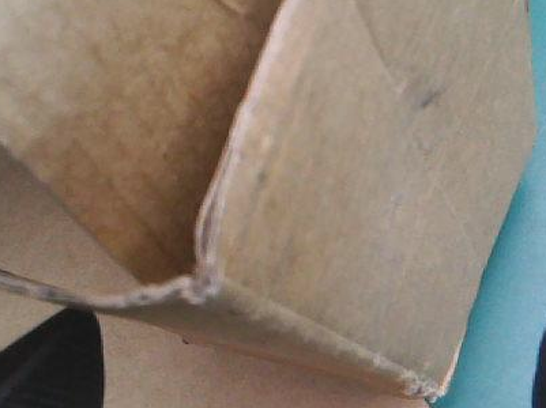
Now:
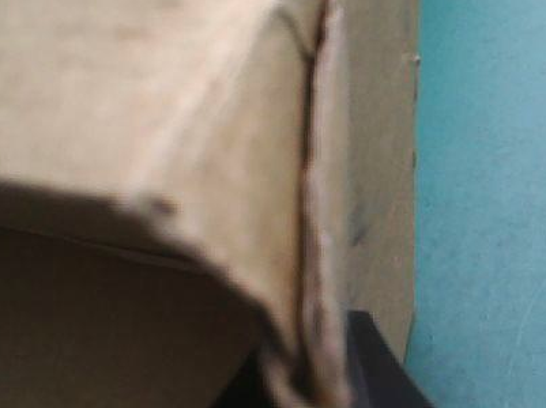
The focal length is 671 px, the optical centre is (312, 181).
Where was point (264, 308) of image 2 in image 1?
moved
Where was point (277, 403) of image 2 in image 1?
on the gripper
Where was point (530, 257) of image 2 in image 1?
out of view
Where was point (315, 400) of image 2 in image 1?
on the gripper
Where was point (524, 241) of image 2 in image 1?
out of view
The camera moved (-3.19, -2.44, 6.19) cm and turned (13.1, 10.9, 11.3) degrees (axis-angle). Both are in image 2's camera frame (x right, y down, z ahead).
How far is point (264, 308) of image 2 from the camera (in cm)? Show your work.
In image 1: it moved, so can't triangulate
Depth ~ 8.8 cm
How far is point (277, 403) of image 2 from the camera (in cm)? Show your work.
In image 1: it moves with the camera, so can't triangulate
Depth ~ 8.6 cm
